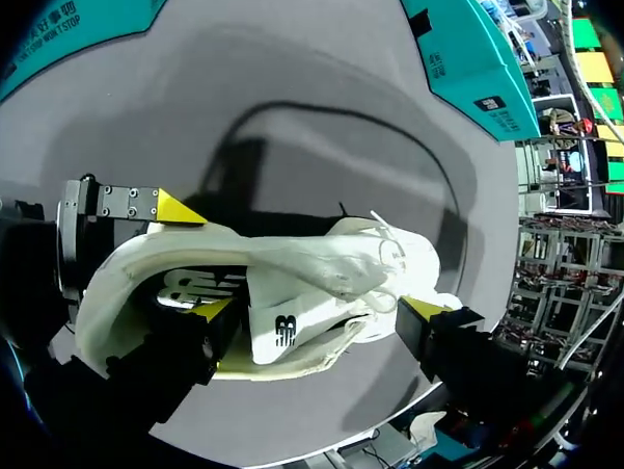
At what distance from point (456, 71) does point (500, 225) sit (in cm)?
42.1

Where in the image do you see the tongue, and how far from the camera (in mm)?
(294, 327), 102 mm

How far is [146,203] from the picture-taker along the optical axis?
108 millimetres

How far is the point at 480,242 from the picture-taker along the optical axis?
360mm

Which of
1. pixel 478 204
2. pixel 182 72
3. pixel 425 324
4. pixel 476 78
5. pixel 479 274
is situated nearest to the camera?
pixel 425 324

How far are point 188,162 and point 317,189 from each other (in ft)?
0.384

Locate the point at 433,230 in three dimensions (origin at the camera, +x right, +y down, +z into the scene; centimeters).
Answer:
(17.1, -0.4, 27.8)

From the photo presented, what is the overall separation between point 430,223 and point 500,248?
393 mm

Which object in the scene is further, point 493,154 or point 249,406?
point 493,154

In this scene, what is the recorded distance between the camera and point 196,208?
16.0 centimetres

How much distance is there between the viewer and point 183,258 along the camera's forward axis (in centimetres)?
10.2

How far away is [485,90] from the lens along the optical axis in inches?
8.13

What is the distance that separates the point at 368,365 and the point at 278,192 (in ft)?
0.821

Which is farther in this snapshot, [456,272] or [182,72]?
[456,272]

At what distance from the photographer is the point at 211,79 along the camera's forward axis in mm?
147

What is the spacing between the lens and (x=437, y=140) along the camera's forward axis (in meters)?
0.271

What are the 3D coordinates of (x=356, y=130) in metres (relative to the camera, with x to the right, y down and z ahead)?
(0.047, -0.109, 0.211)

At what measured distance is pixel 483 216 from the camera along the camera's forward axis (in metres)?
0.358
